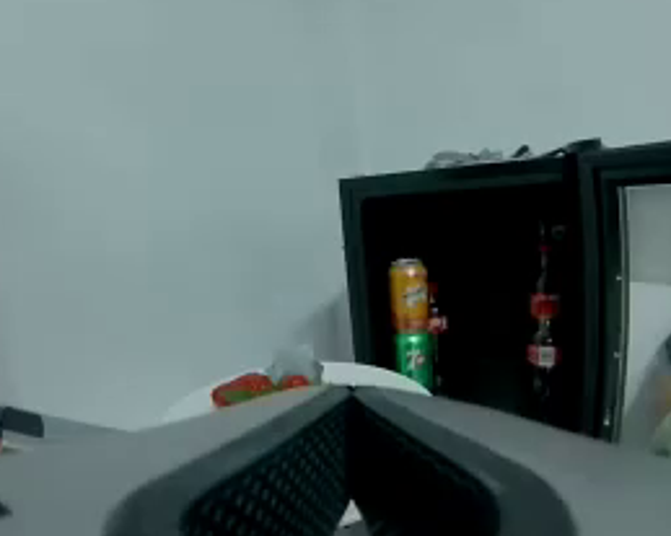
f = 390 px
### From where this photo was taken, how far away is the fridge located at (475, 286)? In cm, please. Reply in plain English.
Depth: 73.9 centimetres.

### From where this photo was taken, how far away is the spot at pixel (301, 335)? In cm, please. Reply in plain English.
Depth: 102.1 centimetres.

### From where this photo was taken, how far away is the spot at pixel (408, 104)? In cm, please. Reply in plain English.
Depth: 96.8 centimetres.

### From where this photo was taken, how far away is the spot at pixel (200, 343)? In cm, please. Reply in plain English.
Depth: 77.6 centimetres.

### From where this photo was taken, how far away is the spot at pixel (99, 252)? In cm, please. Reply in plain English.
Depth: 60.2 centimetres.

### From where this photo was taken, how far away is the spot at pixel (45, 120)? In cm, please. Reply in plain English.
Depth: 50.5 centimetres.

